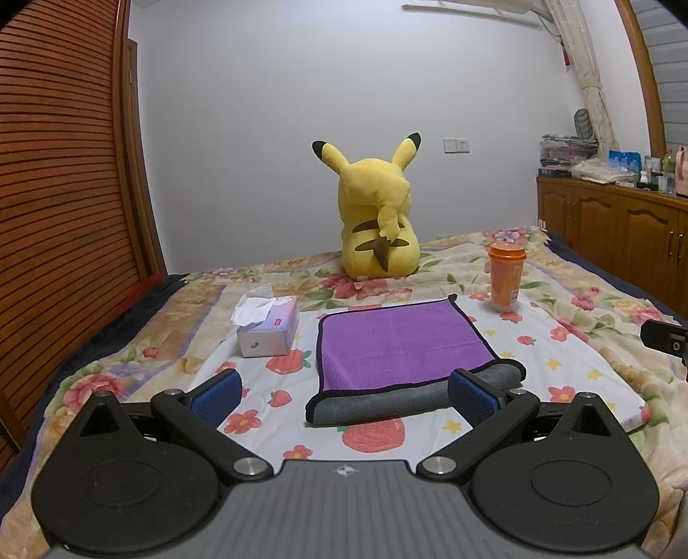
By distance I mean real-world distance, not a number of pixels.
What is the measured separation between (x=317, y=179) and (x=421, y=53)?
105.6cm

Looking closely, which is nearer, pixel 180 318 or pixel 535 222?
pixel 180 318

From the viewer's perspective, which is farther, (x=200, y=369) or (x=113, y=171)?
(x=113, y=171)

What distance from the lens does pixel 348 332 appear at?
1.990ft

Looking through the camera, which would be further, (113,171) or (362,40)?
(362,40)

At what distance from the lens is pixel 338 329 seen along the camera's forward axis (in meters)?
0.621

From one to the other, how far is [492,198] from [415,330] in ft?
5.392

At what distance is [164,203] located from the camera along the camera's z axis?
5.787 feet

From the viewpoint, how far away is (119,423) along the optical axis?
0.212ft

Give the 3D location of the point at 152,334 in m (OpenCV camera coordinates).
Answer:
(-0.465, 0.089, 0.660)

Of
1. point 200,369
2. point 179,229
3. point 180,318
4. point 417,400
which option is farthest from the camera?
point 179,229

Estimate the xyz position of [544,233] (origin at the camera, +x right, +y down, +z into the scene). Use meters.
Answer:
(0.788, -0.258, 1.089)

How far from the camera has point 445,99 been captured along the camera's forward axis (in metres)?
1.604

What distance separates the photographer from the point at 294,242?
1910 mm

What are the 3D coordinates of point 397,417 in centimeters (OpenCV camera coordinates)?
(6.3, 15.2, 38.3)

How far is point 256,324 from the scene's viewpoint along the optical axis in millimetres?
548

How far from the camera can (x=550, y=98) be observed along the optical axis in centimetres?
154.6

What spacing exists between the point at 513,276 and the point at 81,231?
3.406 feet

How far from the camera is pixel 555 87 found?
4.945ft

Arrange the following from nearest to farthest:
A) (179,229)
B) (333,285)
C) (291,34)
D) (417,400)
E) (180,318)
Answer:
(417,400) → (180,318) → (333,285) → (291,34) → (179,229)

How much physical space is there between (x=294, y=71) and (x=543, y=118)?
5.379ft

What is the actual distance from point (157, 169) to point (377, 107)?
56.36 inches

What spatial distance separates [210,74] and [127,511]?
85.39 inches
